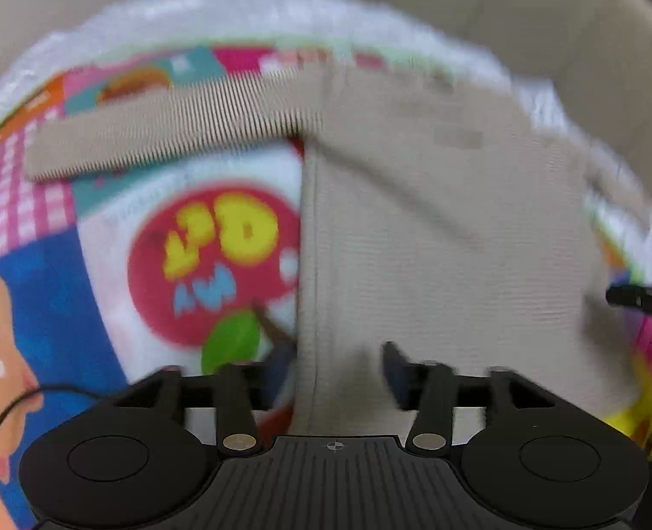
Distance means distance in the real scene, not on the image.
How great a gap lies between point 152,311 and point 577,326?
34.3 centimetres

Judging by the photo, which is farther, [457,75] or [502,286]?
[457,75]

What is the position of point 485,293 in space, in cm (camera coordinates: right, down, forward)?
(12.0, 2.1, 21.9)

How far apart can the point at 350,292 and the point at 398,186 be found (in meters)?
0.097

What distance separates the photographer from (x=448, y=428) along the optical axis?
63 millimetres

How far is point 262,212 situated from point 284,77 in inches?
6.32

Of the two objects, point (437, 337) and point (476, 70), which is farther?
point (476, 70)

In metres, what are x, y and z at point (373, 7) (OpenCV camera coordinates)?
(0.087, -0.496, 0.461)

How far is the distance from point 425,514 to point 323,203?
209 mm

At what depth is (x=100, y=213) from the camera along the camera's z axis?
20.6cm

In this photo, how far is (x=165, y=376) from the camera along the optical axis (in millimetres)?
85

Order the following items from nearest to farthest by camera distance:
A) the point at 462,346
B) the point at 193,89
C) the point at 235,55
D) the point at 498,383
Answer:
1. the point at 498,383
2. the point at 462,346
3. the point at 193,89
4. the point at 235,55

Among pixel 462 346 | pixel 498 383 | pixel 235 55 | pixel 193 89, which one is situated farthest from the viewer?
pixel 235 55

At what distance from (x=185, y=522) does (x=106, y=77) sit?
435mm

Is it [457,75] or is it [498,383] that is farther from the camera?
[457,75]

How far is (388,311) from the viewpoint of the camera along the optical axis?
20.4 centimetres

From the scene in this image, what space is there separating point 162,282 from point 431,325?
0.182 meters

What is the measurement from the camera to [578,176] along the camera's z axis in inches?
11.58

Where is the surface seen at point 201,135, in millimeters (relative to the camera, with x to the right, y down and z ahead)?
(-104, -108, 238)

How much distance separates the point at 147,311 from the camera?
183 mm

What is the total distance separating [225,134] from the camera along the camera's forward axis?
9.52 inches

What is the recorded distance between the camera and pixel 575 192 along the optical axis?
0.283 m

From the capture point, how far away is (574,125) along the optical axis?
0.403 meters
